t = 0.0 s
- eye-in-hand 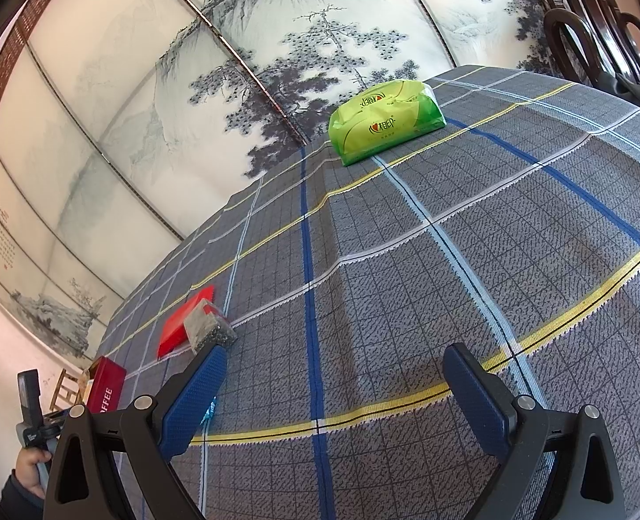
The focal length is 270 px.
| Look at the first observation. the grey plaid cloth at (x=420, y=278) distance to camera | 153 mm |
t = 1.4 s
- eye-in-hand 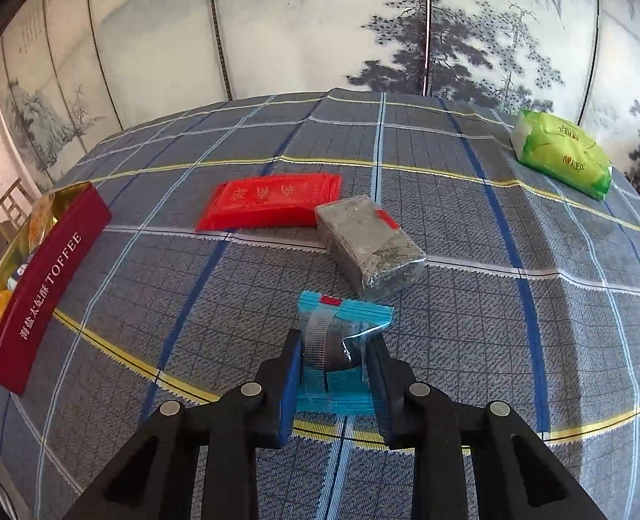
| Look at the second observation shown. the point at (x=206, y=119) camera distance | 411 mm |
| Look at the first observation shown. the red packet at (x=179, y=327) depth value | 275 mm |
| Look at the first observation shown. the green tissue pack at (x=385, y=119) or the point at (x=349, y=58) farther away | The point at (x=349, y=58) |
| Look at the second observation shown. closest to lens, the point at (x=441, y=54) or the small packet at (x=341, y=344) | The small packet at (x=341, y=344) |
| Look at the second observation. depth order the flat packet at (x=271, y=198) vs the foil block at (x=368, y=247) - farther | The flat packet |
